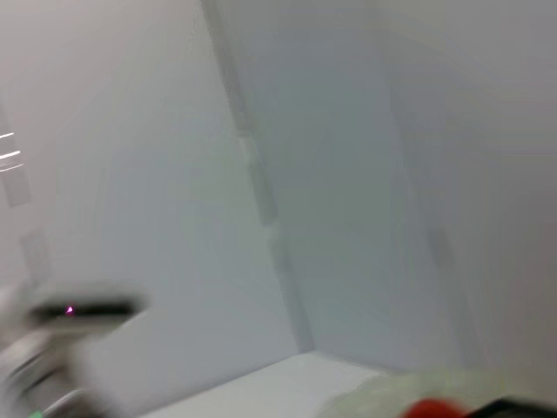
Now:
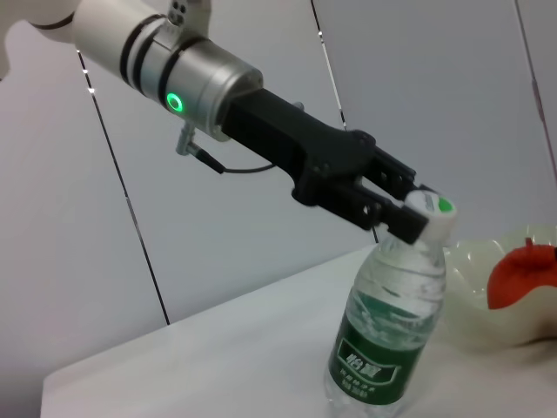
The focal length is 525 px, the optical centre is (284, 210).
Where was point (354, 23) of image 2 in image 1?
[272, 147]
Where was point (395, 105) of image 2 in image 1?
[307, 227]
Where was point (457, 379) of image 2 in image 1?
out of view
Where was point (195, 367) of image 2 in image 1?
out of view
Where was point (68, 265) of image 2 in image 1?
out of view
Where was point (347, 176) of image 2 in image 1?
moved
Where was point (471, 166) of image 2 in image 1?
[372, 294]
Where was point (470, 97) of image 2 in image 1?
[370, 231]
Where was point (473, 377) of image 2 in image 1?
out of view
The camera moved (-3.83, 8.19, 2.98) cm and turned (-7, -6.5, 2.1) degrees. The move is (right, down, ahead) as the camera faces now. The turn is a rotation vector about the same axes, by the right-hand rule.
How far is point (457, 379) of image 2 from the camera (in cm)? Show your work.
Same point in image 1: out of view, so can't triangulate
Depth by eye ~ 42.7 cm
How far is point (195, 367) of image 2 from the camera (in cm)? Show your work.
Same point in image 1: out of view, so can't triangulate
Depth by eye ~ 62.4 cm
